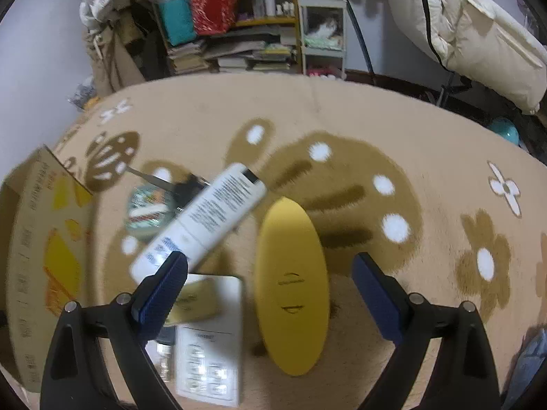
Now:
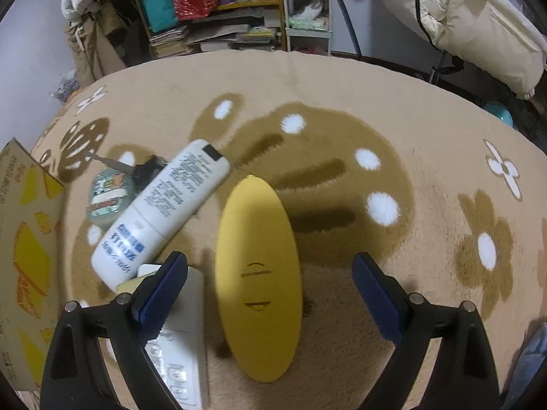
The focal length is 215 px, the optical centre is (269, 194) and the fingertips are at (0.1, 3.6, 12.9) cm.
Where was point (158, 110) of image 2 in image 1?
[190, 129]
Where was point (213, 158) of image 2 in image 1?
[251, 182]
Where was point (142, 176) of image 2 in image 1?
[182, 194]
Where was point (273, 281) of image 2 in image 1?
[305, 289]
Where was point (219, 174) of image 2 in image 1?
[257, 196]
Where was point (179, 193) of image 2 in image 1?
[222, 211]
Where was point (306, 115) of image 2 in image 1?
[331, 144]
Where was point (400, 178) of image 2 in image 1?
[410, 202]
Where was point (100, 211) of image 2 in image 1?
[140, 224]
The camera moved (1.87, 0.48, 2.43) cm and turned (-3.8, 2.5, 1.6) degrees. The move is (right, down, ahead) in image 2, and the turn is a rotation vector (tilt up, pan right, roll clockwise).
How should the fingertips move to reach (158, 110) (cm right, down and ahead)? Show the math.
Same point in image 1: (190, 129)
Lens distortion: too large to triangulate
Depth ≈ 21.8 cm
Right of the camera ≈ -13.4 cm
Down from the camera ≈ -10.1 cm
Offset = (right, down, depth) - fingertips = (-13.4, -10.1, 21.8) - (0.1, 3.6, 12.9) = (-13.5, -13.7, 8.9) cm
Would the fingertips close on that exact spot? no
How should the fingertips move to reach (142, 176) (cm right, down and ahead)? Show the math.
Same point in image 1: (182, 194)
Lens distortion: too large to triangulate
Depth ≈ 15.0 cm
Right of the camera ≈ -10.2 cm
Down from the camera ≈ -1.4 cm
Offset = (right, down, depth) - fingertips = (-10.2, -1.4, 15.0) - (0.1, 3.6, 12.9) = (-10.3, -5.0, 2.1) cm
Would the fingertips close on that exact spot? no
